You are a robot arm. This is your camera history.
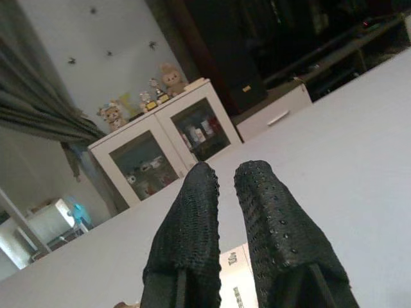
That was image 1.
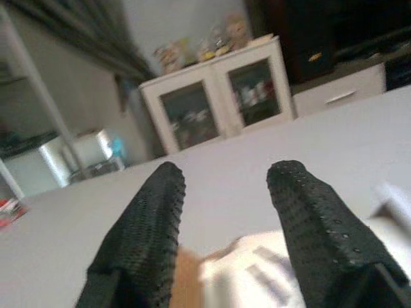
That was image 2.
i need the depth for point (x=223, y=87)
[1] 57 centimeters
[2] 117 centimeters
2
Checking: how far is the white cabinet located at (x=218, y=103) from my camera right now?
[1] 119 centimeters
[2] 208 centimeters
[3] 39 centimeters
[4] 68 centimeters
1
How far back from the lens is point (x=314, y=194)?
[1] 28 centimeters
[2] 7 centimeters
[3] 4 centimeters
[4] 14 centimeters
2
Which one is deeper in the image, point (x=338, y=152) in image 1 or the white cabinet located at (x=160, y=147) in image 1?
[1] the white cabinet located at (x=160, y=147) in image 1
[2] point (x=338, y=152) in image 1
1
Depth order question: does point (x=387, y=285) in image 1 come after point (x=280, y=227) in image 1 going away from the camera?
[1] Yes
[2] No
1
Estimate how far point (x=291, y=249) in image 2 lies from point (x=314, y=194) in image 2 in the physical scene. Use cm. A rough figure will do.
2 centimeters
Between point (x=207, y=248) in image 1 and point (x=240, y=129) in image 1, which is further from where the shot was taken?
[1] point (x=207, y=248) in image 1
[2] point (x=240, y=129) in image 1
2
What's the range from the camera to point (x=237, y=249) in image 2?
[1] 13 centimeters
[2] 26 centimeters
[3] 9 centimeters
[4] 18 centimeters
4
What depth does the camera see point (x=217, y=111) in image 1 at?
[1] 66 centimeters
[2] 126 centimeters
2
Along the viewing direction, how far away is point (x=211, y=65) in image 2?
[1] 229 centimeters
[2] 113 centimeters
2
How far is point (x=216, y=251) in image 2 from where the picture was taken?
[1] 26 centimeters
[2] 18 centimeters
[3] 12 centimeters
1
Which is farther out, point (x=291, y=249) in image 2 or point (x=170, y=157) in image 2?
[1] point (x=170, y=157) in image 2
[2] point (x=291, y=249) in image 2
1
